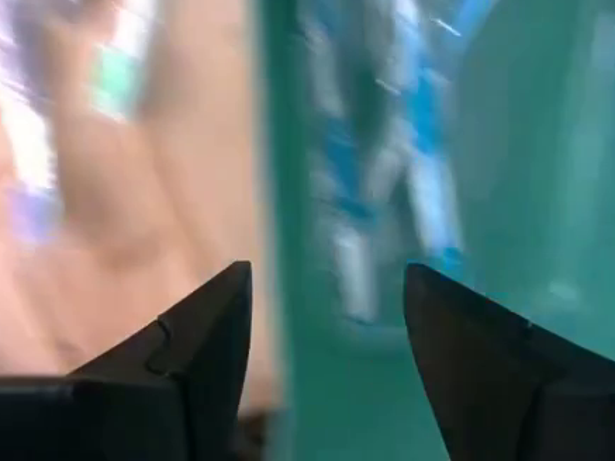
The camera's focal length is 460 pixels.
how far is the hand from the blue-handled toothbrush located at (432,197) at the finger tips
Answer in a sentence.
From the end effector fingertips to the blue-handled toothbrush located at (432,197) it is 0.154 meters.

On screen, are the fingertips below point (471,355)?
No.

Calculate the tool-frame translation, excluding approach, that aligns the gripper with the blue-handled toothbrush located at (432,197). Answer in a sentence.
The sideways and vertical offset from the gripper's axis to the blue-handled toothbrush located at (432,197) is 0.068 meters right and 0.021 meters down.

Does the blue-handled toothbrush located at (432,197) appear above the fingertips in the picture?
Yes.

